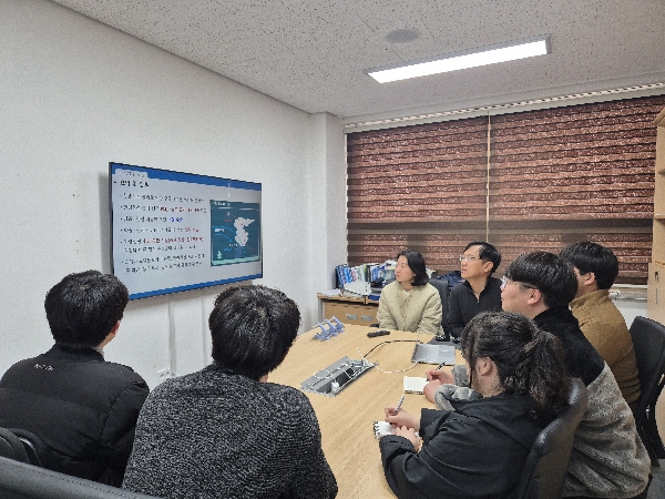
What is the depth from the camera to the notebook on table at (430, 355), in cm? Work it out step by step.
Edge pixels: (412, 354), (455, 356)
Actual span parallel to the image plane ≈ 22.9 cm
Span in pixels = √((455 - 412)² + (356 - 354)²) = 43 px
Focal length ≈ 410 px
Distance from the camera = focal length · actual span / span in pixels = 410 · 22.9 / 43 = 218.3 cm
